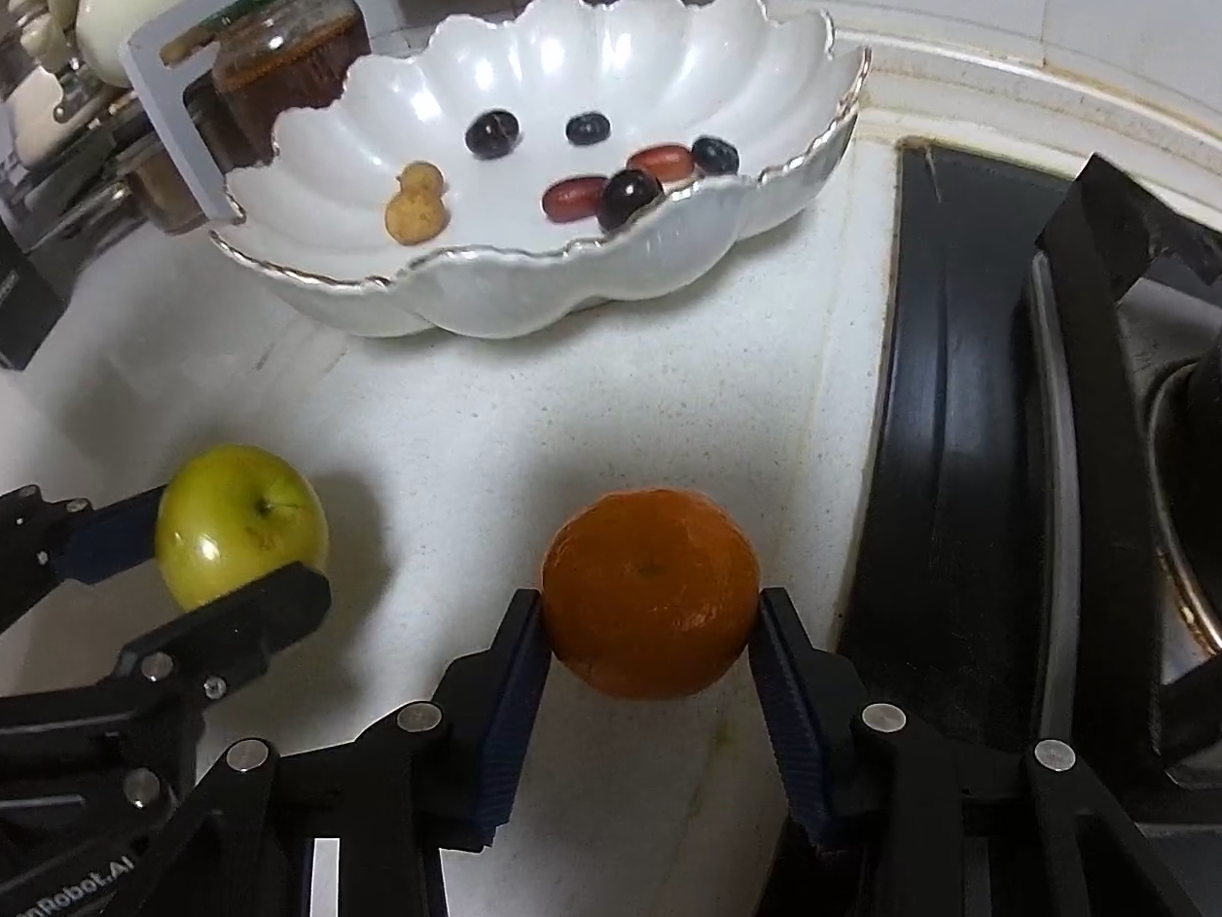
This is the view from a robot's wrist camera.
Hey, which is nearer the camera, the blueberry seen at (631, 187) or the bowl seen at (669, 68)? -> The blueberry.
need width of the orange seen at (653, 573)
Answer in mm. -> 41 millimeters.
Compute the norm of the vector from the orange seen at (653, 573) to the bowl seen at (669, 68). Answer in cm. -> 29.9 centimeters.
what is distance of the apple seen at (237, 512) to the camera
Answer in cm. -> 11.2 centimeters.
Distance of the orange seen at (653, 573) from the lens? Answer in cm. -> 10.6 centimeters.
